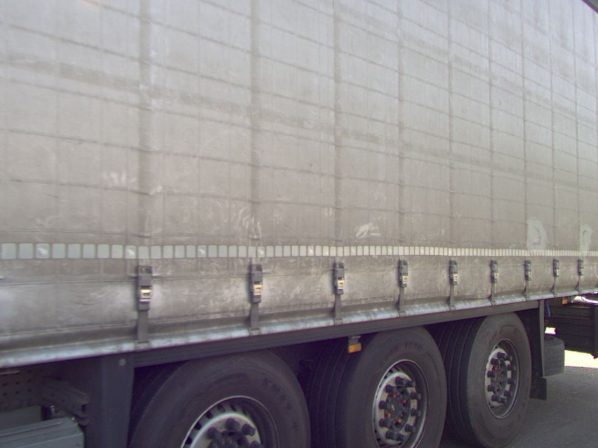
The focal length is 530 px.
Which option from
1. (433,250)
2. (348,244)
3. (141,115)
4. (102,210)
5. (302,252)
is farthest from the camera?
(433,250)

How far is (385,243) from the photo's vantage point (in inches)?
116

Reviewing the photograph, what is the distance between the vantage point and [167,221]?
2.10m

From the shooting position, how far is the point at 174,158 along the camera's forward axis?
2.17 meters

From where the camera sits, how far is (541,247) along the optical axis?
4504 millimetres

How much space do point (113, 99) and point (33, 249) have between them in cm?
63

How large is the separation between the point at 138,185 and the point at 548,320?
5.13m

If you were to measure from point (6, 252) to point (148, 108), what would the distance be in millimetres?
775

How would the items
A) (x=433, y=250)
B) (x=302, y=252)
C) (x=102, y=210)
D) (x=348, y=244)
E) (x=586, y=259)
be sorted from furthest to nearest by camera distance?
(x=586, y=259) → (x=433, y=250) → (x=348, y=244) → (x=302, y=252) → (x=102, y=210)

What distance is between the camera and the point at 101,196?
191 centimetres

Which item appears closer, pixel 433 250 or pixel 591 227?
pixel 433 250

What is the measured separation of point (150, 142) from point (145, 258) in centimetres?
44

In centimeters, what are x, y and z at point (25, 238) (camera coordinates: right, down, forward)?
(-87, 4, 163)

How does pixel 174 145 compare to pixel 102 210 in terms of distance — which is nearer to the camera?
pixel 102 210

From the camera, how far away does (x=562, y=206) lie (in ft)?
15.7

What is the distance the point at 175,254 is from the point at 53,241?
52 centimetres

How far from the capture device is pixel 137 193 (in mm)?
2010

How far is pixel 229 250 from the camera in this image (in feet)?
7.45

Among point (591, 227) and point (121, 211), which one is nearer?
point (121, 211)

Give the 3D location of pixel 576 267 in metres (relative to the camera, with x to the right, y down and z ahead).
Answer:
(2.48, 0.38, 4.97)

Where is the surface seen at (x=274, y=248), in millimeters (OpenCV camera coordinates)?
(-114, 110, 2420)

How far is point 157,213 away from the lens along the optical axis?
206cm

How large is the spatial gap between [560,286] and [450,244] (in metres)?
1.93
